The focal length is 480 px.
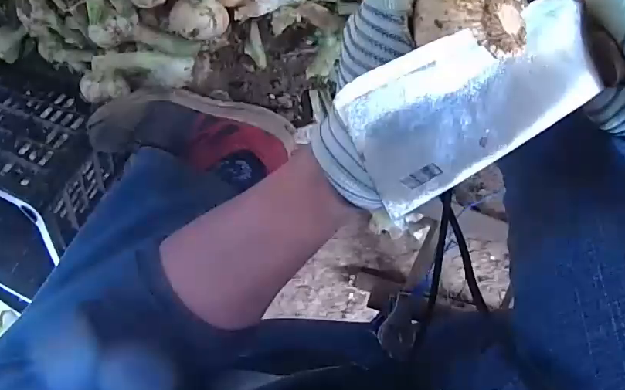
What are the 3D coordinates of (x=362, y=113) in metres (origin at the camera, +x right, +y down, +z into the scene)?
(0.017, -0.028, 0.161)

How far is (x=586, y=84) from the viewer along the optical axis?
191 mm

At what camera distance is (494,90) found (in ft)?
0.575

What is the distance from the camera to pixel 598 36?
188 millimetres

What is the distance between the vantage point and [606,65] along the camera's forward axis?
189 mm

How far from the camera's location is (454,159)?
17.5 centimetres

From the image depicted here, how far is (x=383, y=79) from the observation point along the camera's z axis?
16.2 cm

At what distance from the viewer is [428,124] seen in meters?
0.169

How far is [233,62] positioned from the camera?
56.1 cm

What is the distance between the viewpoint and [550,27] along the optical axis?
18.0 centimetres
